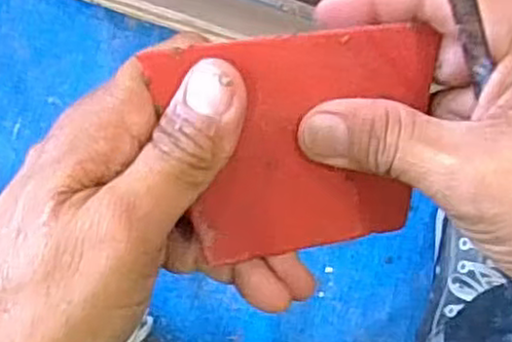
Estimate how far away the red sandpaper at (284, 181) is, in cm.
26.3
